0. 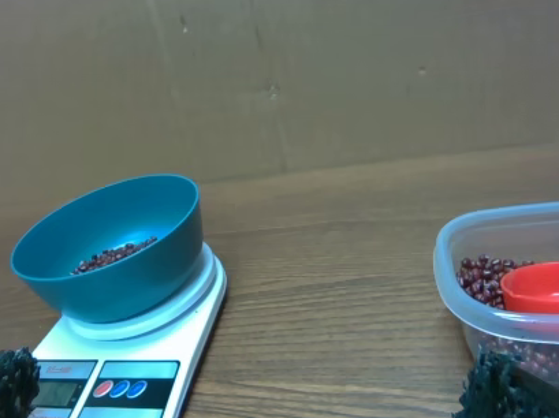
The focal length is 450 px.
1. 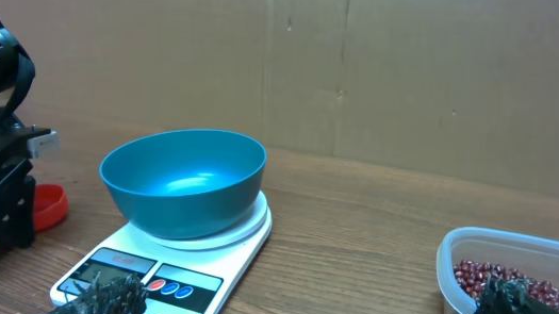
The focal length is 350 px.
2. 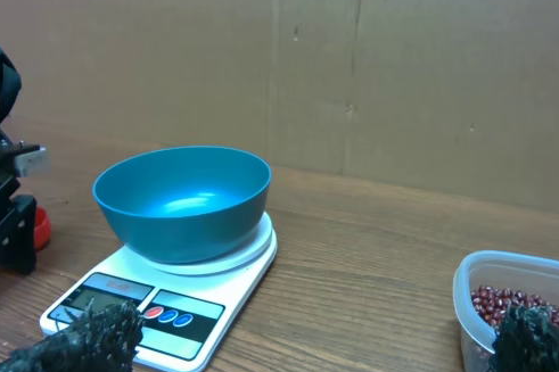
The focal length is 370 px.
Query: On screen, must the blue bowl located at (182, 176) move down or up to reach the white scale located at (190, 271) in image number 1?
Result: down
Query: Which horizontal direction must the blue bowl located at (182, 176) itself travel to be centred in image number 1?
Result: right
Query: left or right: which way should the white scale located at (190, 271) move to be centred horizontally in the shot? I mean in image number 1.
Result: right
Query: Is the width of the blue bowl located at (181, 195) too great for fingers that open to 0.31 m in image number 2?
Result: Nope
